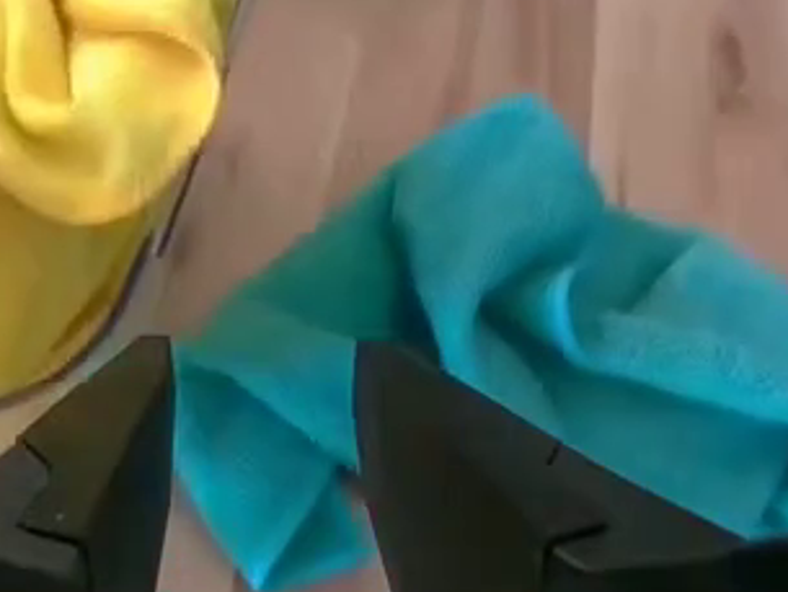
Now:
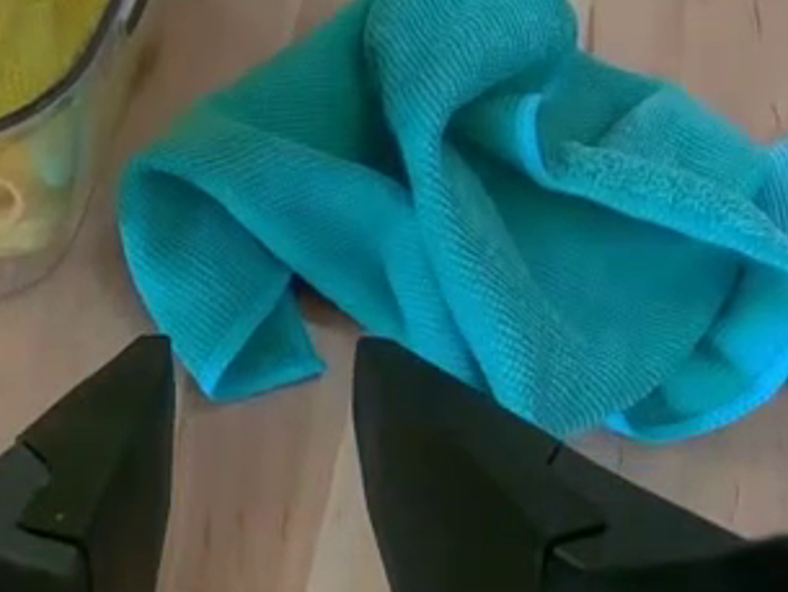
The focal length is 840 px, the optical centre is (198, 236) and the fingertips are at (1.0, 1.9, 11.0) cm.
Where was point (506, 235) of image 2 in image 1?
[551, 415]
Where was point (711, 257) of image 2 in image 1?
[765, 429]
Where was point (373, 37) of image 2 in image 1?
[401, 219]
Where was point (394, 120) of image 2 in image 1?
[426, 304]
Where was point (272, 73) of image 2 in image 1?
[305, 258]
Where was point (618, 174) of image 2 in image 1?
[658, 349]
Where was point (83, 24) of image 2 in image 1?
[116, 271]
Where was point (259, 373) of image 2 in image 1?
[308, 563]
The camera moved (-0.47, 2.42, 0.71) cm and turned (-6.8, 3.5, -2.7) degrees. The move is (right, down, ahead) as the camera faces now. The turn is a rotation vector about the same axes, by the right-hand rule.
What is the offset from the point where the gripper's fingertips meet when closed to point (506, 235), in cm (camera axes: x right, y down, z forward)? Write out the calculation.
In image 1: (551, 415)
Lens distortion: small
Corrected for the turn = (551, 415) rotated by (6.8, -3.5, 2.7) degrees = (480, 324)
Parallax in y = 324 - 235 = 89 px
Pixels from centre = 324 - 236 = 88 px
Depth = (focal length * move down - pixels from centre * move ahead) / parallax = (840 * 2.42 - 88 * 0.71) / 89 = (2032.8 - 62.48) / 89 = 1970.32 / 89 = 22.1 cm
Right of the camera = (x - centre x) * depth / focal length = (506 - 198) * 22.1 / 840 = 8.1 cm
Down from the camera = (y - centre y) * depth / focal length = (235 - 236) * 22.1 / 840 = 0.0 cm
From the fingertips = (right, down, depth) - fingertips = (8.1, 0.0, 22.1) - (1.0, 1.9, 11.0) = (7.1, -1.9, 11.1) cm
Would closing now pinch that exact spot? no
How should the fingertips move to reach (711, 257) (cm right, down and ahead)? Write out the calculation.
In image 1: (765, 429)
Lens distortion: small
Corrected for the turn = (765, 429) rotated by (6.8, -3.5, 2.7) degrees = (676, 345)
Parallax in y = 345 - 257 = 88 px
Pixels from centre = 345 - 236 = 109 px
Depth = (focal length * move down - pixels from centre * move ahead) / parallax = (840 * 2.42 - 109 * 0.71) / 88 = (2032.8 - 77.39) / 88 = 1955.41 / 88 = 22.2 cm
Right of the camera: about 13.7 cm
Down from the camera: about 0.5 cm
From the fingertips = (right, down, depth) - fingertips = (13.7, 0.5, 22.2) - (1.0, 1.9, 11.0) = (12.7, -1.4, 11.2) cm
Would closing now pinch that exact spot? no
